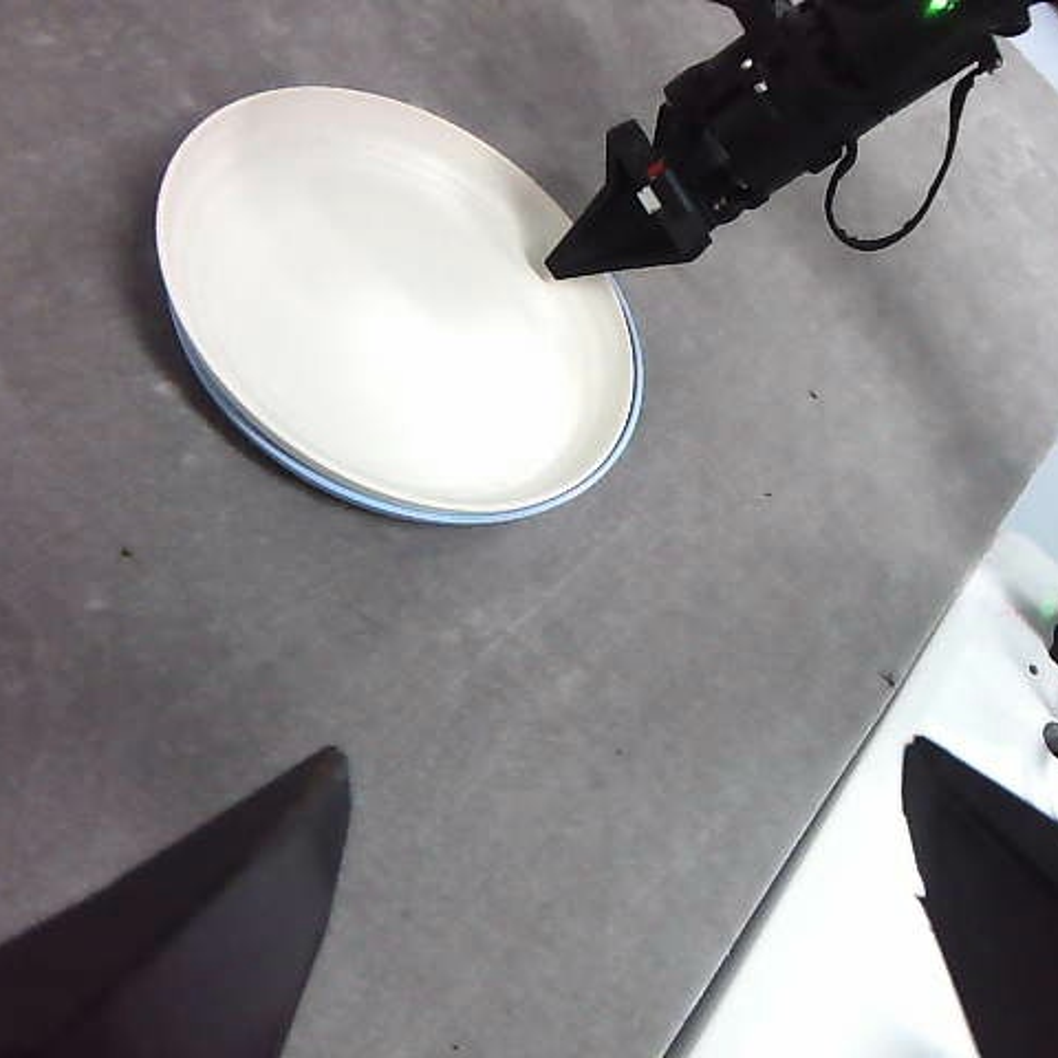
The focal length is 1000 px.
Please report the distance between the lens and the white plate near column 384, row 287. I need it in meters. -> 0.441 meters
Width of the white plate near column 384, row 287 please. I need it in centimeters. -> 21.2 centimeters
